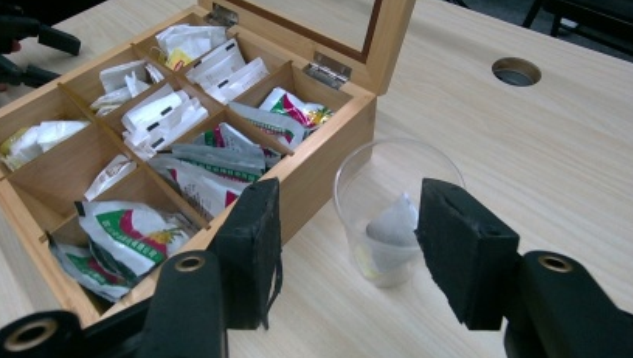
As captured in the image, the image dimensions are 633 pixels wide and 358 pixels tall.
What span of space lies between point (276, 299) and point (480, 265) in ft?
0.64

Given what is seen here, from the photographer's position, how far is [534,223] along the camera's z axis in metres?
0.26

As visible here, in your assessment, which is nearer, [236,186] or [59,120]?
[236,186]

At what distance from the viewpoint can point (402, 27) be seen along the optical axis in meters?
0.22

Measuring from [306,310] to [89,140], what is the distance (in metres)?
0.21

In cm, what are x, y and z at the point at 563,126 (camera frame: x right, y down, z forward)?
(23.4, -5.0, 31.4)

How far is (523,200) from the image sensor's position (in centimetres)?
27.2

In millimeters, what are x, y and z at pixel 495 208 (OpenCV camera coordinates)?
(145, 24, 270)

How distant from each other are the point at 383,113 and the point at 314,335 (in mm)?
217

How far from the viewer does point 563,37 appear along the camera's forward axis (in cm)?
133.3

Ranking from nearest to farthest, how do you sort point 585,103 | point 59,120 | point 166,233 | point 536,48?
point 166,233 < point 59,120 < point 585,103 < point 536,48

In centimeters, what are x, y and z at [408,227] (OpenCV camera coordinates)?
(6.2, 3.3, 22.7)

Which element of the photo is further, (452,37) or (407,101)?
(452,37)

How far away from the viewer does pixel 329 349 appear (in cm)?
22.1

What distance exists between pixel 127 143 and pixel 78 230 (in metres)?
0.08

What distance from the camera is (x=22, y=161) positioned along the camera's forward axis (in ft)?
0.85

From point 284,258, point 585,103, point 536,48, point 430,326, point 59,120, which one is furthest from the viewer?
point 536,48

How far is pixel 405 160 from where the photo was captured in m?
0.20

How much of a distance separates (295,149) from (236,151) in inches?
1.80

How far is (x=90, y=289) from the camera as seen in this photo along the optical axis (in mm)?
179

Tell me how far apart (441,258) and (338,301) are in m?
0.17

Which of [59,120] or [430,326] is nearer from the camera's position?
[430,326]

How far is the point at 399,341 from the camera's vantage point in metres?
0.22
